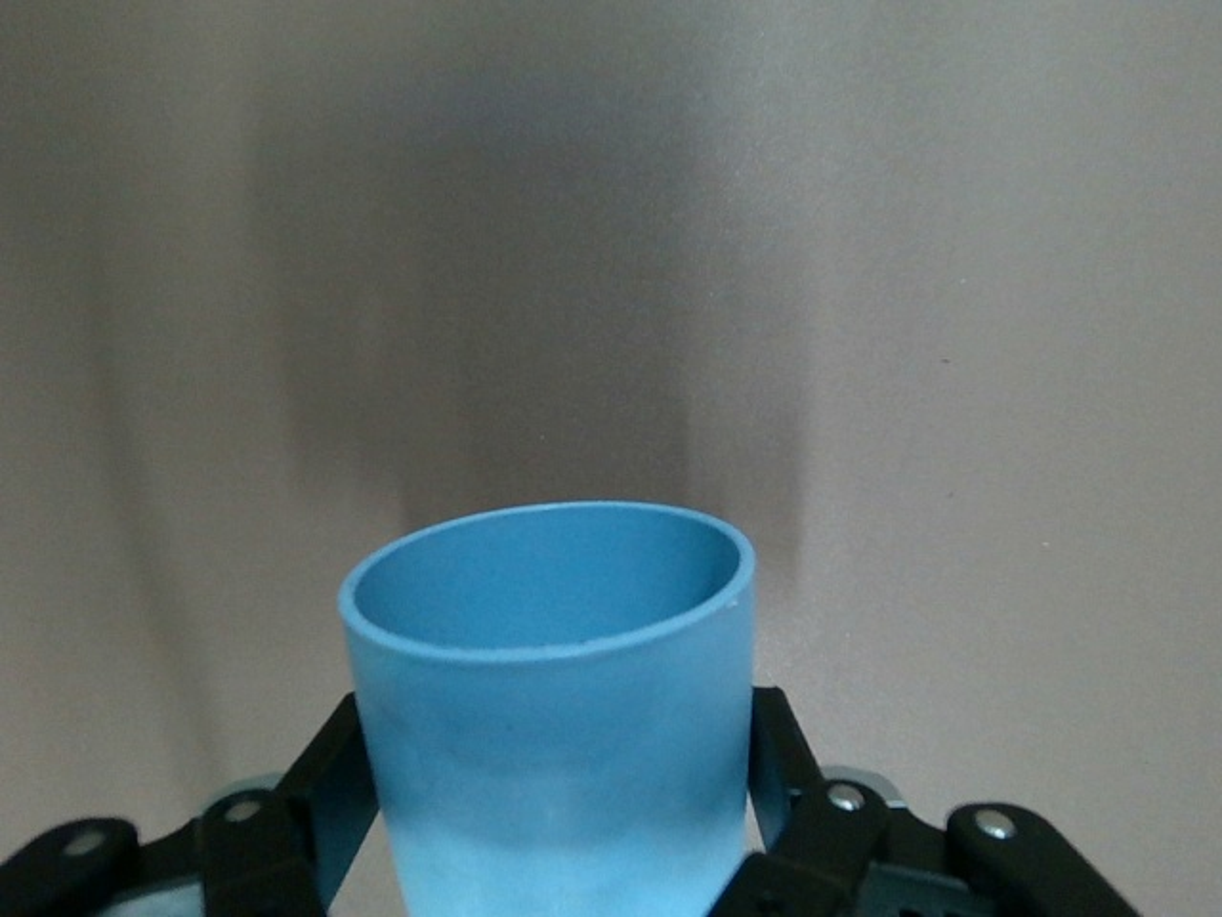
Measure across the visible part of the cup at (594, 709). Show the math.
Physical span ≈ 7.0 cm
Edge pixels: (359, 709), (749, 709)
Span in the image = 749 - 359 = 390 px
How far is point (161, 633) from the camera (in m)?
0.21
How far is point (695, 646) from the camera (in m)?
0.12
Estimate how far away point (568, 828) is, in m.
0.12
